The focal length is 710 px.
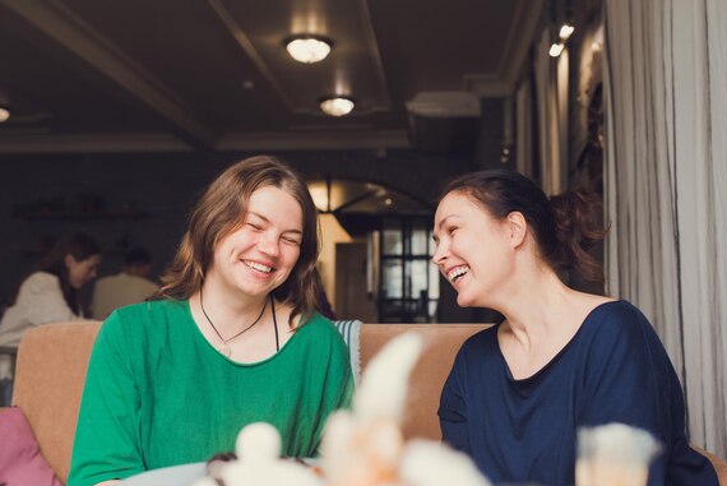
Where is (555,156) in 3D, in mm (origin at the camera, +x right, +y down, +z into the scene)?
(1001, -452, 3671)

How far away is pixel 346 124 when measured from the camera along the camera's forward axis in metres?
7.80

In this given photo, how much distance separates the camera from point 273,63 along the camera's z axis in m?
5.76

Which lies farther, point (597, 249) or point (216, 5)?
point (216, 5)

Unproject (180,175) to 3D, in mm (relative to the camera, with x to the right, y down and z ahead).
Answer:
(-2190, -809, 8454)

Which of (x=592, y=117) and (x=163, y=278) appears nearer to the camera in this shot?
(x=163, y=278)

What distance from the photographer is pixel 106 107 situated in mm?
7090

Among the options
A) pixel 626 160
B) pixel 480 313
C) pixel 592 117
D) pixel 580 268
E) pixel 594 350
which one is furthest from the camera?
pixel 480 313

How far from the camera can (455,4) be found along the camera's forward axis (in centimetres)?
469

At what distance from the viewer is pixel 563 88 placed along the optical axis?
3.61m

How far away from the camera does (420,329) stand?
1.98m

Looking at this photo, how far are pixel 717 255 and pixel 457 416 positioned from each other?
26.6 inches

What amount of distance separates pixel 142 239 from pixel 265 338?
7.16m

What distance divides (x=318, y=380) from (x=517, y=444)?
1.66ft

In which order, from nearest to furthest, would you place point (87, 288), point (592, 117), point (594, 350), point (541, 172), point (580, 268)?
point (594, 350), point (580, 268), point (592, 117), point (541, 172), point (87, 288)

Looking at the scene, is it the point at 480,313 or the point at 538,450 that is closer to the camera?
the point at 538,450

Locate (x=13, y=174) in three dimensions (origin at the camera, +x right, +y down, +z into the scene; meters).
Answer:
(-4.22, -0.83, 8.52)

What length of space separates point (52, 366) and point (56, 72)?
455cm

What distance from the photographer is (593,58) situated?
317cm

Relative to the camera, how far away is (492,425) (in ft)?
4.71

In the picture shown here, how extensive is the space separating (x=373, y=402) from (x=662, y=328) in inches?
76.2

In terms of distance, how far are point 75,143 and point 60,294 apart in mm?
4904

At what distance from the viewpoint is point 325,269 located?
34.3 ft
